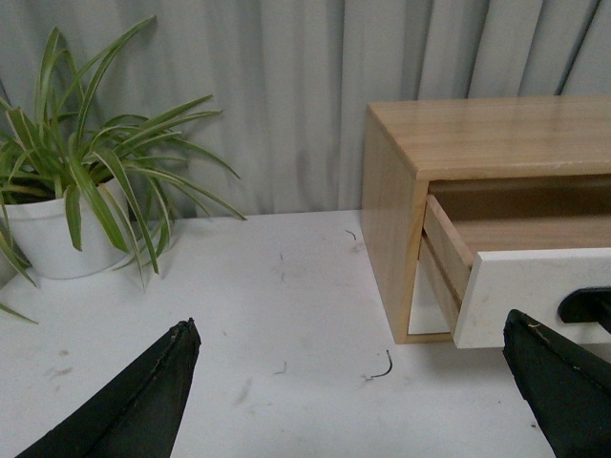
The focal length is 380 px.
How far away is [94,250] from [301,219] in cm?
32.7

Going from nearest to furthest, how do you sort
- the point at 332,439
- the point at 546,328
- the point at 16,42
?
1. the point at 546,328
2. the point at 332,439
3. the point at 16,42

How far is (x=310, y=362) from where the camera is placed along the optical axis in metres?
0.410

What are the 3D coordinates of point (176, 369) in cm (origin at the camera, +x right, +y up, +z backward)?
(-2.9, -3.1, -8.6)

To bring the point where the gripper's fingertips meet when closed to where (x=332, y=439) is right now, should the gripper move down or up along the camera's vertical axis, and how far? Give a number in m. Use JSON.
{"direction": "down", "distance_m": 0.161}

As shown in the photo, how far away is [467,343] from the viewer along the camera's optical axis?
265mm

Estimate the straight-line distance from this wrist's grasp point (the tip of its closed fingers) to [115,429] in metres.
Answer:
0.057

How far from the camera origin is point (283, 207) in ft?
2.271

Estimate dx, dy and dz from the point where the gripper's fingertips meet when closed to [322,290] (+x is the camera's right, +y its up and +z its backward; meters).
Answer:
(0.014, -0.054, -0.411)

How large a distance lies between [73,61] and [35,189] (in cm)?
19.2

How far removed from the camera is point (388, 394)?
373mm

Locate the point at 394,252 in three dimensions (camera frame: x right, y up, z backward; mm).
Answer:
(94, -19, -402)

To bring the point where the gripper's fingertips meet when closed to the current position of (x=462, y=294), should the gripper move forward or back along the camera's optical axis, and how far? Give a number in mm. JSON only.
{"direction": "forward", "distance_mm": 158}

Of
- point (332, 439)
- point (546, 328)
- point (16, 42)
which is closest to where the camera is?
point (546, 328)

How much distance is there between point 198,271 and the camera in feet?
1.818

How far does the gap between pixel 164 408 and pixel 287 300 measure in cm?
42.0

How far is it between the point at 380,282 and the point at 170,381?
0.426 m

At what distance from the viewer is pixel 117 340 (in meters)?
0.444

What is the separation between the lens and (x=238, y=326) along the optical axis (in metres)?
0.460

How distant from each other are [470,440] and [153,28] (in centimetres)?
62.3

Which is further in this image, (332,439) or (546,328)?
(332,439)

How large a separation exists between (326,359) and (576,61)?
0.550 meters

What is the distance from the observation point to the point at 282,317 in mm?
471

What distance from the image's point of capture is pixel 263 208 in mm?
694

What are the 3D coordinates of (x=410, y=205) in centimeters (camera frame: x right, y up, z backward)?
(9.3, 2.6, -33.7)

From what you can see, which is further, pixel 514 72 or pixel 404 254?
pixel 514 72
